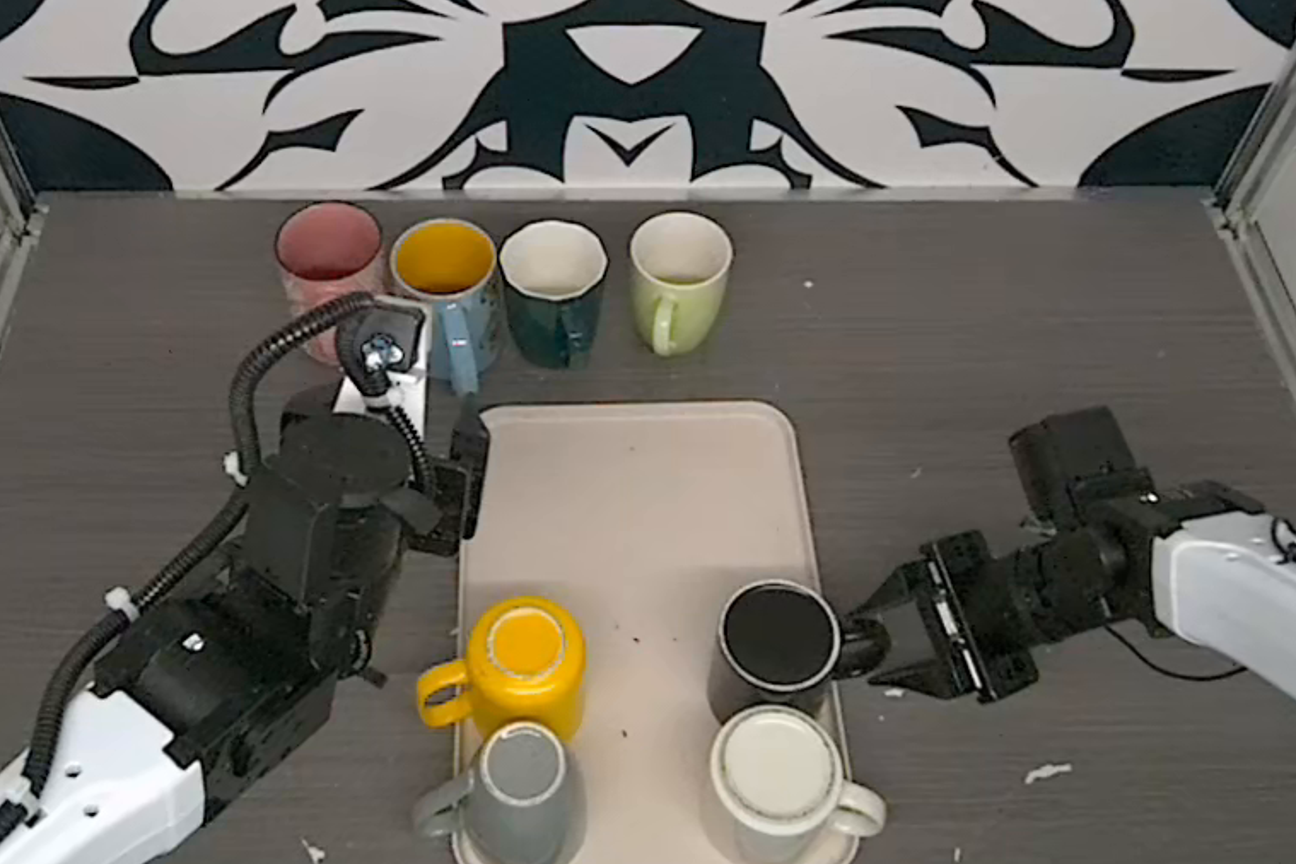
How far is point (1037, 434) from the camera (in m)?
0.776
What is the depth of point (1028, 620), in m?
0.766
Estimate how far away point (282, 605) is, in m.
0.569
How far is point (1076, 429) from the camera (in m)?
0.757
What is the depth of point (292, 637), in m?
0.573
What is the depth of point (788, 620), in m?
0.855
